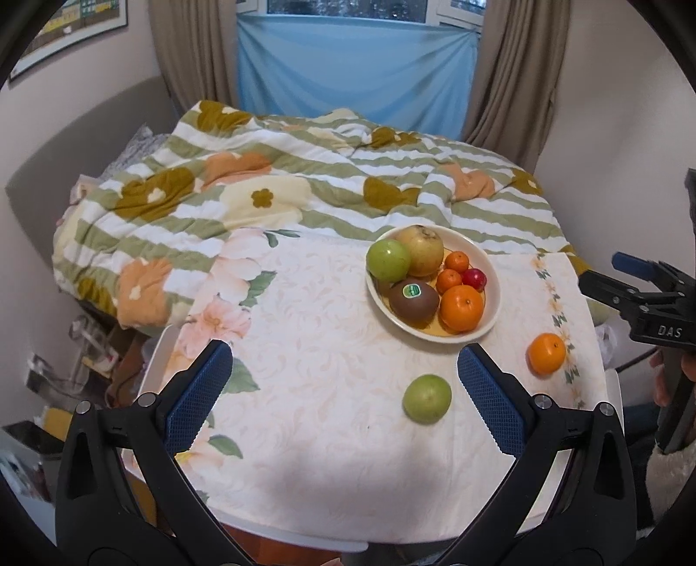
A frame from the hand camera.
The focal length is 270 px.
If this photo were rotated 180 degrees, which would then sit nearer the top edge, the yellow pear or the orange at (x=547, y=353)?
The orange
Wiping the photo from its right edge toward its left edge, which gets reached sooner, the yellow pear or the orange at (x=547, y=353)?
The orange
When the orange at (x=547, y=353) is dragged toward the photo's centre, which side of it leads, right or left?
Left
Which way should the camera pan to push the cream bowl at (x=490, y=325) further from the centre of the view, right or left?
Left
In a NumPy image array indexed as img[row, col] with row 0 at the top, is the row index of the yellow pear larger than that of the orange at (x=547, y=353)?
No
